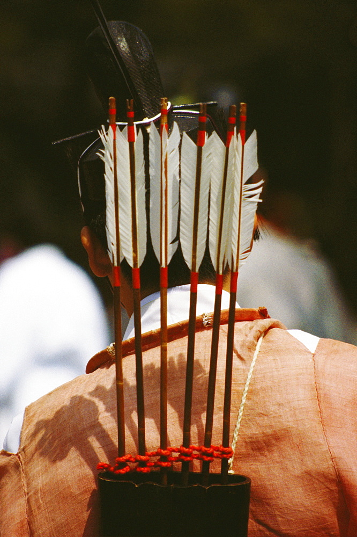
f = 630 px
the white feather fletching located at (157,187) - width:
33 millimeters
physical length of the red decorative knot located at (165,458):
159 millimeters
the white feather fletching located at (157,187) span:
159 millimeters
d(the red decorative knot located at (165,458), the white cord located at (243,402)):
117 millimeters
